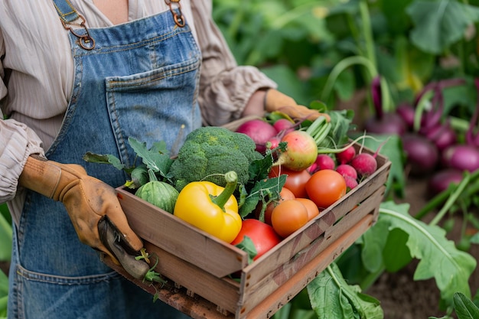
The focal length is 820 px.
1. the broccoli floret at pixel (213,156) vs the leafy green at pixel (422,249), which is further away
leafy green
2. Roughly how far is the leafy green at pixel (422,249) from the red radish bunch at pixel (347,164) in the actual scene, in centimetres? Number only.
31
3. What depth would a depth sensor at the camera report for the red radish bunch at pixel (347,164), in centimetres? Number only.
132
